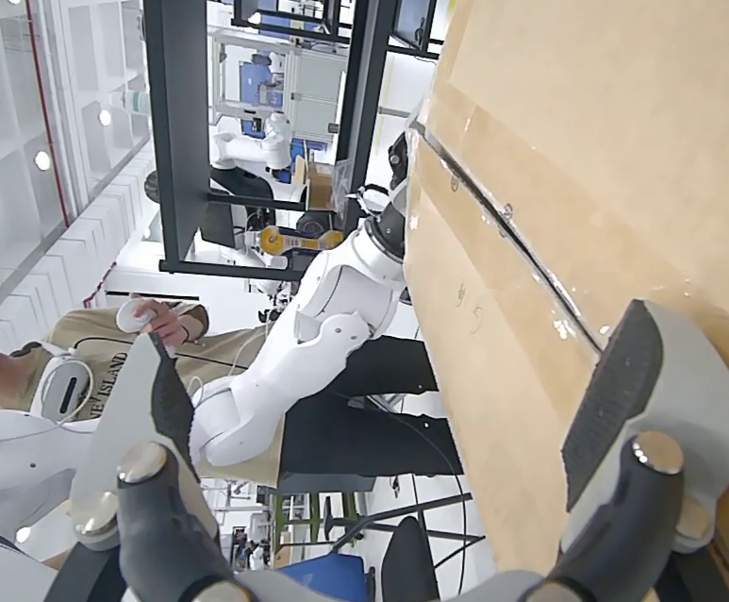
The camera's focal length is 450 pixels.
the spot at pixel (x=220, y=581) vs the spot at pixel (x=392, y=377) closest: The spot at pixel (x=220, y=581).
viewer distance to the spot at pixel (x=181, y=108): 0.783 metres.
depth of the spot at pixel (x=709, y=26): 0.089 metres.
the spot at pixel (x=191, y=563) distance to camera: 0.067 metres.
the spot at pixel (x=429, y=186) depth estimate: 0.265 metres.
